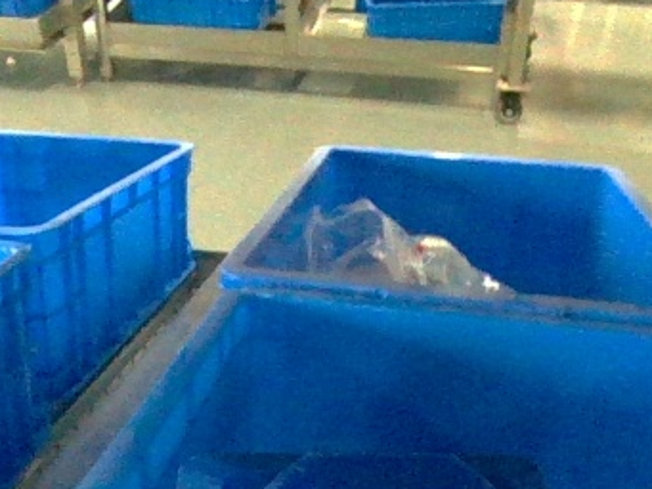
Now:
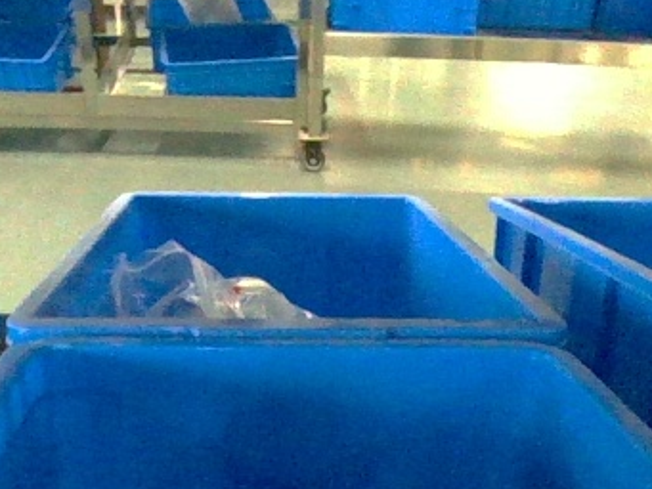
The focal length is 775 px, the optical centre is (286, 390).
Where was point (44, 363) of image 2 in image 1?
[250, 309]
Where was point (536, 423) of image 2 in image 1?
out of view
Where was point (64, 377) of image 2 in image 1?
[265, 322]
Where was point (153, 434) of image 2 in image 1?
[337, 381]
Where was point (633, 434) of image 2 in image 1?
out of view
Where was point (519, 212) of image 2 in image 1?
out of view
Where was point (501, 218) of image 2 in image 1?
out of view
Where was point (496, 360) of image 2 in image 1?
out of view
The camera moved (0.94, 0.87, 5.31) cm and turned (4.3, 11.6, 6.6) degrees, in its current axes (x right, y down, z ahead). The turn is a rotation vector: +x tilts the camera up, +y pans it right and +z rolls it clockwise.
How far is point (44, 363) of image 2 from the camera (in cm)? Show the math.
Same point in image 1: (250, 309)
Lens distortion: small
Corrected for the turn = (250, 309) rotated by (-4.3, -11.6, -6.6) degrees = (84, 380)
Parallax in x = 84 - 44 = 40 px
Pixels from centre = 84 - 286 = -202 px
Depth = (focal length · move right - pixels from centre · move ahead) / parallax = (775 · 0.94 - (-202) · 5.31) / 40 = (728.5 - (-1072.62)) / 40 = 1801.12 / 40 = 45.0 cm
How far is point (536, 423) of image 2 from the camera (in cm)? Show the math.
Same point in image 1: out of view, so can't triangulate
Depth by eye ≈ 44.7 cm
